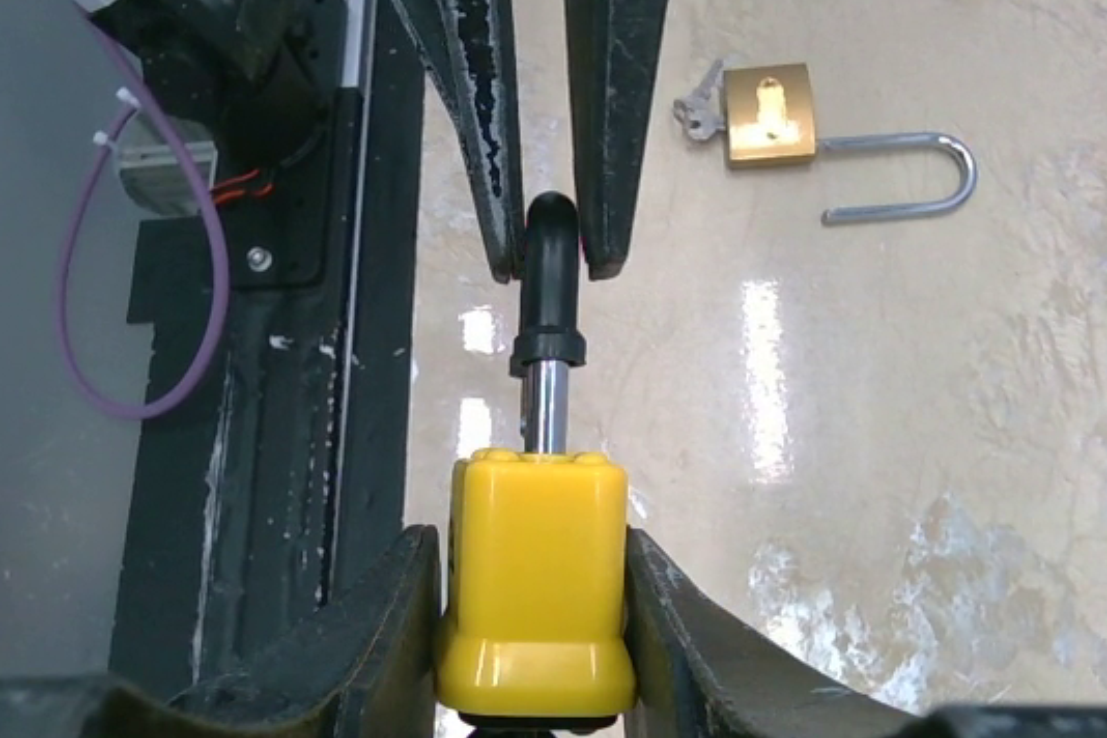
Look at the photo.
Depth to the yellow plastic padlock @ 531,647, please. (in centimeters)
The depth is 10.8 cm.
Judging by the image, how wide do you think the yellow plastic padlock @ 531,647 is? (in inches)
Just about 0.9 in.
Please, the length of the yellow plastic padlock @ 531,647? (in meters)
Estimated 0.034 m.
